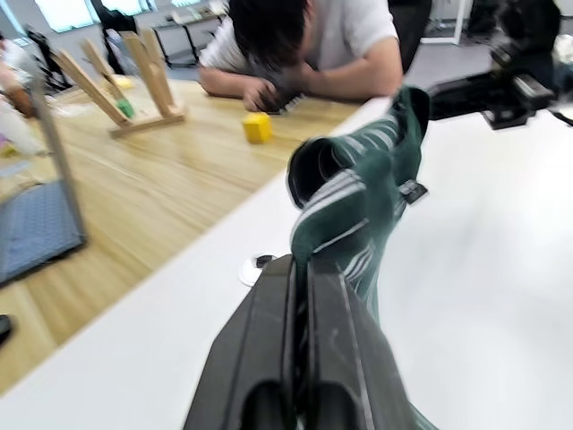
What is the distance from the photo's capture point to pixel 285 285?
0.07m

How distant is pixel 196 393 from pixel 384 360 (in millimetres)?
40

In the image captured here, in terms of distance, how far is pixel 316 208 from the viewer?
9.3cm

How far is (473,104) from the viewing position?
0.26 meters

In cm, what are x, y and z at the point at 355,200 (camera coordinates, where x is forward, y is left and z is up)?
(9.7, -2.3, 1.1)

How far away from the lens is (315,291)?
6.9cm

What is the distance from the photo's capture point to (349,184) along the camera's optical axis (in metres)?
0.10

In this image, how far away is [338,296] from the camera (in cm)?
6.7

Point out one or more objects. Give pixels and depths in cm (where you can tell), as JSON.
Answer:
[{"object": "T-shirt", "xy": [357, 205], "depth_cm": 9.8}, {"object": "round grommet", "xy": [256, 267]}]

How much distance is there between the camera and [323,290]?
69 millimetres

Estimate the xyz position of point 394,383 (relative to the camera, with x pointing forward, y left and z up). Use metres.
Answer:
(0.057, -0.021, -0.032)

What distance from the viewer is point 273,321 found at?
0.06m
